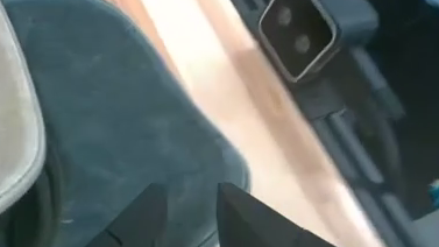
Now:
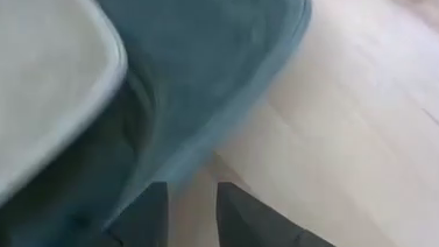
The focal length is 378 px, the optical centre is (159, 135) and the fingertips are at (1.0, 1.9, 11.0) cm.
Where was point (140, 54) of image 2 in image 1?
[57, 151]
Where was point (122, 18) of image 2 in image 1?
[53, 108]
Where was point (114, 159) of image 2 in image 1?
out of view
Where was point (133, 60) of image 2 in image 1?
[53, 154]
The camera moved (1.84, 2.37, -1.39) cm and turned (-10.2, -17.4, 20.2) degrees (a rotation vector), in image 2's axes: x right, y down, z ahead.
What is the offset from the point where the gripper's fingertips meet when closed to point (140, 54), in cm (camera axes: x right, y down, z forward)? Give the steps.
Same point in image 1: (57, 151)
Lens distortion: small
Without the rotation = (57, 151) rotated by (10.2, 17.4, -20.2) degrees = (172, 98)
Disparity in y = 98 − 54 = 44 px
Pixels from centre = 98 − 135 = -37 px
Depth = (focal length × move down − pixels from centre × move ahead) ÷ disparity = (378 × 2.37 − (-37) × (-1.39)) ÷ 44 = (895.86 − 51.43) ÷ 44 = 844.43 ÷ 44 = 19.2 cm
Right of the camera = (x − centre x) × depth ÷ focal length = (140 − 159) × 19.2 ÷ 378 = -1.0 cm
Down from the camera = (y − centre y) × depth ÷ focal length = (54 − 135) × 19.2 ÷ 378 = -4.1 cm
From the fingertips = (right, down, depth) − fingertips = (-1.0, -4.1, 19.2) − (1.0, 1.9, 11.0) = (-2.0, -6.0, 8.2) cm
Between the fingers? no
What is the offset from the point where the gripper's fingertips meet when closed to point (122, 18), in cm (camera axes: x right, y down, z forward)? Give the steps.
Same point in image 1: (53, 108)
Lens distortion: small
Without the rotation = (53, 108) rotated by (10.2, 17.4, -20.2) degrees = (153, 60)
Disparity in y = 60 − 18 = 42 px
Pixels from centre = 60 − 135 = -75 px
Depth = (focal length × move down − pixels from centre × move ahead) ÷ disparity = (378 × 2.37 − (-75) × (-1.39)) ÷ 42 = (895.86 − 104.25) ÷ 42 = 791.61 ÷ 42 = 18.8 cm
Right of the camera = (x − centre x) × depth ÷ focal length = (122 − 159) × 18.8 ÷ 378 = -1.8 cm
Down from the camera = (y − centre y) × depth ÷ focal length = (18 − 135) × 18.8 ÷ 378 = -5.8 cm
From the fingertips = (right, down, depth) − fingertips = (-1.8, -5.8, 18.8) − (1.0, 1.9, 11.0) = (-2.8, -7.7, 7.8) cm
Between the fingers? no
